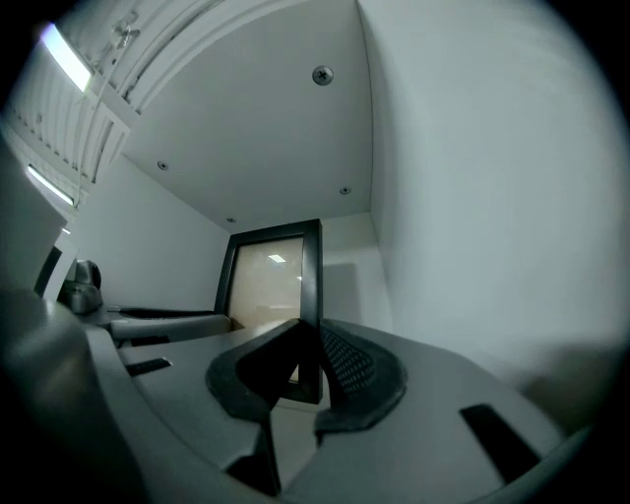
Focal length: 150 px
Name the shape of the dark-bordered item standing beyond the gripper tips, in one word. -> Rectangular
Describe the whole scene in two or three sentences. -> A gripper with dark, textured fingertips reaches into a white compartment where a black-framed item with a beige face is standing. Screws are visible in the flat panel above it. To the upper left, the view opens onto a ribbed white ceiling with bright strip lights.
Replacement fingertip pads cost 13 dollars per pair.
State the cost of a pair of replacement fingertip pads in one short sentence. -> A pair of replacement fingertip pads costs 13 dollars.
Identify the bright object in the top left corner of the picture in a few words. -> A long ceiling light
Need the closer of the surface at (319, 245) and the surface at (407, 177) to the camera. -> surface at (407, 177)
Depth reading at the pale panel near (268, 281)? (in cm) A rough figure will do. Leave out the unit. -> 14
